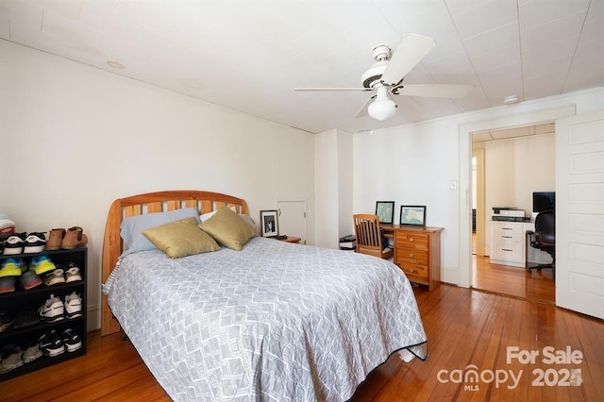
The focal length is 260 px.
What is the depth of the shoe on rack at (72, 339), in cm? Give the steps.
Opposite edges: (71, 328), (71, 352)
Actual size ≈ 18.1 cm
Apparent size = 352 − 328 = 24 px
Depth = focal length × actual size / apparent size = 260 × 18.1 / 24 = 196.1 cm
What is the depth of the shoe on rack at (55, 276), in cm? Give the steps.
Opposite edges: (43, 279), (65, 279)
Actual size ≈ 16.1 cm
Apparent size = 65 − 43 = 22 px
Depth = focal length × actual size / apparent size = 260 × 16.1 / 22 = 190.3 cm
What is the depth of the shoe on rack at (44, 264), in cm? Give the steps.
Opposite edges: (30, 269), (53, 262)
Actual size ≈ 17.2 cm
Apparent size = √((53 − 30)² + (269 − 262)²) = 24 px
Depth = focal length × actual size / apparent size = 260 × 17.2 / 24 = 186.3 cm
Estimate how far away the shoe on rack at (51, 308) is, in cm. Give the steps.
Opposite edges: (51, 294), (51, 322)
Actual size ≈ 20.2 cm
Apparent size = 322 − 294 = 28 px
Depth = focal length × actual size / apparent size = 260 × 20.2 / 28 = 187.6 cm
